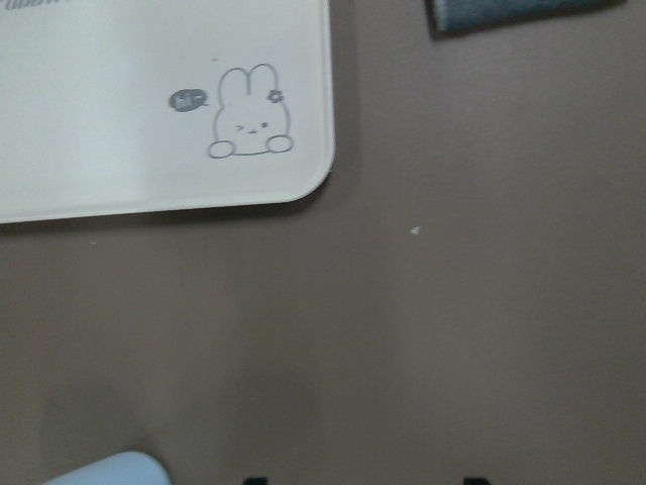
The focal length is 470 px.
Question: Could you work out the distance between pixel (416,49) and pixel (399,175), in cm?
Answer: 7.2 centimeters

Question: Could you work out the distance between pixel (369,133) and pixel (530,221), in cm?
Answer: 10.1 centimeters

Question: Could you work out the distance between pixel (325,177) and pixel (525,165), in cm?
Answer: 11.1 centimeters

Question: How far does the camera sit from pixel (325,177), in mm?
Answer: 276 millimeters

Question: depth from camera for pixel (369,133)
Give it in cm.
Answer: 27.0 centimeters

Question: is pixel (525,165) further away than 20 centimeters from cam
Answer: Yes

